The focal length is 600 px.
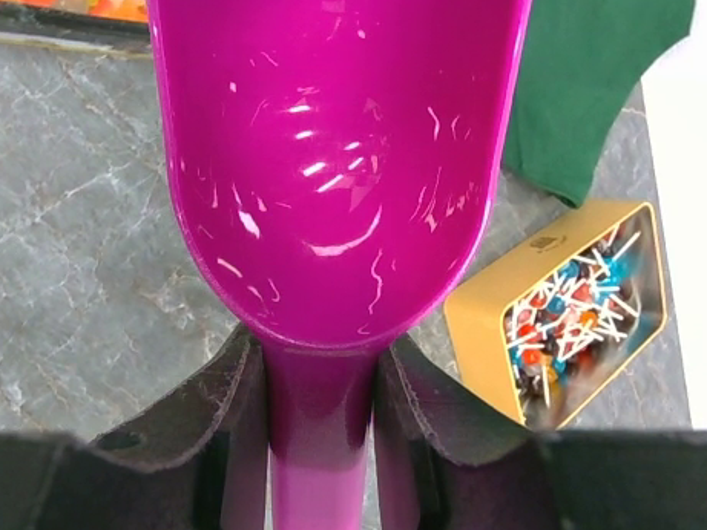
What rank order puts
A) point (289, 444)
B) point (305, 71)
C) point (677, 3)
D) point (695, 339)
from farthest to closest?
point (695, 339) > point (677, 3) > point (289, 444) > point (305, 71)

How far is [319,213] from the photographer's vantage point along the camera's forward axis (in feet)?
0.359

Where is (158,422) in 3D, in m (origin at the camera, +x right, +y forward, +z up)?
(-0.027, 0.082, -0.022)

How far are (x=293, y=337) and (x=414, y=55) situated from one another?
5.5 cm

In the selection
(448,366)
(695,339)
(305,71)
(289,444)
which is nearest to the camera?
(305,71)

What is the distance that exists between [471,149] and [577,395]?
41.9 cm

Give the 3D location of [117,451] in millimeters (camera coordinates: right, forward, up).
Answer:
(-27, 68, -21)

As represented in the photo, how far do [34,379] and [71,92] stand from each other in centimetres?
13.0

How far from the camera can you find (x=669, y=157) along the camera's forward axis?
1.844ft

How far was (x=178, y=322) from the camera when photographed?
30.4 centimetres

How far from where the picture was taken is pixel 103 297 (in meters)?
0.280

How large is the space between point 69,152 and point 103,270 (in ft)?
0.185

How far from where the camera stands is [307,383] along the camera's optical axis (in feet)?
0.390

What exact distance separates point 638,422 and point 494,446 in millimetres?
614

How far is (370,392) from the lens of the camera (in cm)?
12.6

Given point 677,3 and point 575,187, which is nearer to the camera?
point 575,187

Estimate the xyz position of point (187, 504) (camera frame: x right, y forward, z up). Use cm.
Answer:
(-1.5, 5.4, -2.2)

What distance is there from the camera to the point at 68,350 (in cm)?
27.3

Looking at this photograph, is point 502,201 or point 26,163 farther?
point 502,201

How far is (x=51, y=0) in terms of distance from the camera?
232 mm

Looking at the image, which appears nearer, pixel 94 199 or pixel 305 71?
pixel 305 71

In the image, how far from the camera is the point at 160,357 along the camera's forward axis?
301mm

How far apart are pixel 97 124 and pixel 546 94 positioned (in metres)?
0.301
